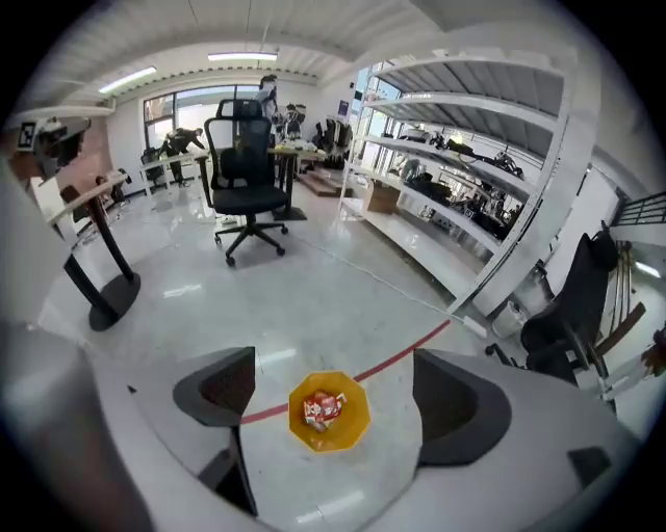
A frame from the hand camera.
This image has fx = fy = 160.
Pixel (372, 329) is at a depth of 0.88 m.
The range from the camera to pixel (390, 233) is 1.57 m.
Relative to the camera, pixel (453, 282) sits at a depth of 1.13 m.
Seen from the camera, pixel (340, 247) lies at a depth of 1.49 m.
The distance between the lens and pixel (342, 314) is 0.93 m.
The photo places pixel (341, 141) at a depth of 4.08 m.
